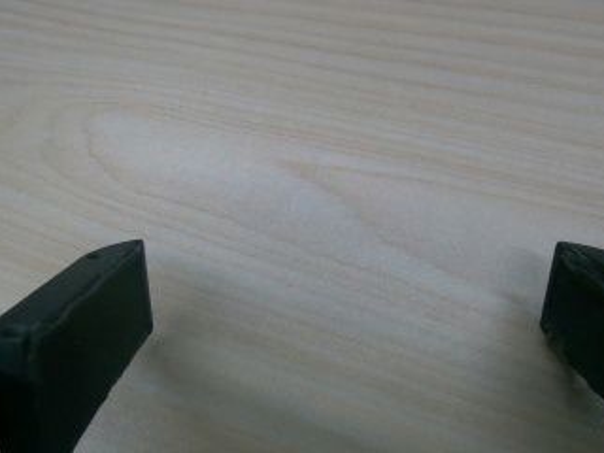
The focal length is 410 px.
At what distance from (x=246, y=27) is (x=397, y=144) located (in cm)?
7.7

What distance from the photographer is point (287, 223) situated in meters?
0.114

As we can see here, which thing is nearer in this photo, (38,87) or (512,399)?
(512,399)

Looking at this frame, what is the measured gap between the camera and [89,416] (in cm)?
6.5

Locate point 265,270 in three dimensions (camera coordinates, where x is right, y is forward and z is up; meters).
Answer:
(-0.010, 0.107, -0.012)

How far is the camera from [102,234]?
0.378 feet

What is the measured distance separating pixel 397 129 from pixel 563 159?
4.9cm

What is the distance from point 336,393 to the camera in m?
0.093

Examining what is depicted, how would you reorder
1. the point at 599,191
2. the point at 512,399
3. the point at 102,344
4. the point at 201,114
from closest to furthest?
the point at 102,344
the point at 512,399
the point at 599,191
the point at 201,114

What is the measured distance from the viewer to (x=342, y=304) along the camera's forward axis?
102 mm

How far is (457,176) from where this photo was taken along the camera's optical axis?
0.118 meters

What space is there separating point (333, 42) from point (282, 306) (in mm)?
99

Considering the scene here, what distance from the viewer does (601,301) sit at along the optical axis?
0.069m

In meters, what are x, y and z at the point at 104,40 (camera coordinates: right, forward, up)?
(-0.075, 0.156, 0.071)

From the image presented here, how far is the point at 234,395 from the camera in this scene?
0.307 feet

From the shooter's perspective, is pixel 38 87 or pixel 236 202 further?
pixel 38 87

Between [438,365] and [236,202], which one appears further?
[236,202]

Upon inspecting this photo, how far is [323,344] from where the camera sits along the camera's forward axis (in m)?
0.098

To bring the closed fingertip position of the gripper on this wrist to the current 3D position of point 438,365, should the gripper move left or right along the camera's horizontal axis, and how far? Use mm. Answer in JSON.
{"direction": "right", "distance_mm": 21}

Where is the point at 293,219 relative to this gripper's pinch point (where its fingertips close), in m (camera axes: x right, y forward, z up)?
(-0.013, 0.002, 0.008)

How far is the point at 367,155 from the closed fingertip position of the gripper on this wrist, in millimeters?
31

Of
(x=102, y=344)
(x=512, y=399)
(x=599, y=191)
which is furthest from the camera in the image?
(x=599, y=191)

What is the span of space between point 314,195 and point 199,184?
3.4 centimetres

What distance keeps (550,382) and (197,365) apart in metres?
0.081

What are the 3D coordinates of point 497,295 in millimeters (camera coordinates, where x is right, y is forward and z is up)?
(49, 101, -17)

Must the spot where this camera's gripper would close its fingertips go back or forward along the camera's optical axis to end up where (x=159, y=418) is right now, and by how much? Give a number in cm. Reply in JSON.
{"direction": "back", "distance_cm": 2.0}

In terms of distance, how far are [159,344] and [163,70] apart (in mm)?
97
